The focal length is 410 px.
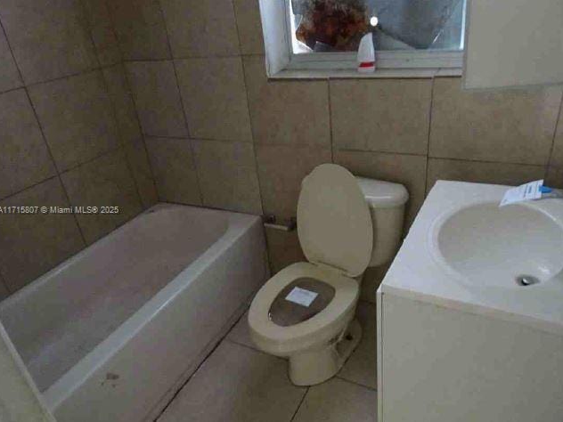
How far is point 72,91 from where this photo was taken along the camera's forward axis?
70.1 inches

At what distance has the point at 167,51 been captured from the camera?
1824 mm

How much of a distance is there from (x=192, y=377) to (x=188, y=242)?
0.74 metres

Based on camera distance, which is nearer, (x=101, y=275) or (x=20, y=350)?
(x=20, y=350)

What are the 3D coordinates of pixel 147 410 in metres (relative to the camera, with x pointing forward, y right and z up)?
(1.53, -0.51, -0.76)

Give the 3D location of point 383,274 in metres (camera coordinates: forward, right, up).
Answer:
(1.82, 0.46, -0.29)

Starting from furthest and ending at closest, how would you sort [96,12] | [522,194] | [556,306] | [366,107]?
[96,12], [366,107], [522,194], [556,306]

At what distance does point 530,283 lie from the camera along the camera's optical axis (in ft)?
3.44

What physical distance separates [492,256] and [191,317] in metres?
1.13

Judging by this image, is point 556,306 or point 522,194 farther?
point 522,194

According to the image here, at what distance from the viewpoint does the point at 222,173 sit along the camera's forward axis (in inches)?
78.6

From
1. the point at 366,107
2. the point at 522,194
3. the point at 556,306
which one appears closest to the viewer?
the point at 556,306

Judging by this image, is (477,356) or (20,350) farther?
(20,350)

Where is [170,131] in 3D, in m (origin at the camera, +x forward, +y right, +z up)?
(2.02, -0.55, 0.40)

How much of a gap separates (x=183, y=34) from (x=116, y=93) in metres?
0.48

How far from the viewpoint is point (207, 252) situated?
1.80m

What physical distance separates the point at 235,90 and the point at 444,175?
0.92 metres

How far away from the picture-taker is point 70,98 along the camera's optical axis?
1777 millimetres

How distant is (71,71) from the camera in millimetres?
1765

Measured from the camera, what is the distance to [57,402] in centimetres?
120

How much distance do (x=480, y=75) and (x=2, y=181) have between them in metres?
1.69

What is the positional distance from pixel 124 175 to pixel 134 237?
1.06 feet

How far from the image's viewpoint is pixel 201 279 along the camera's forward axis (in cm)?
167
